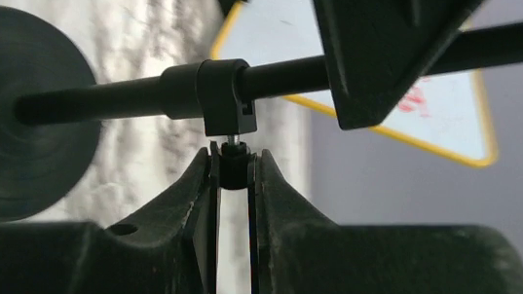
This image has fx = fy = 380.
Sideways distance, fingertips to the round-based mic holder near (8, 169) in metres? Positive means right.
-0.117
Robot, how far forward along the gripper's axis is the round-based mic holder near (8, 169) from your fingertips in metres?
0.017
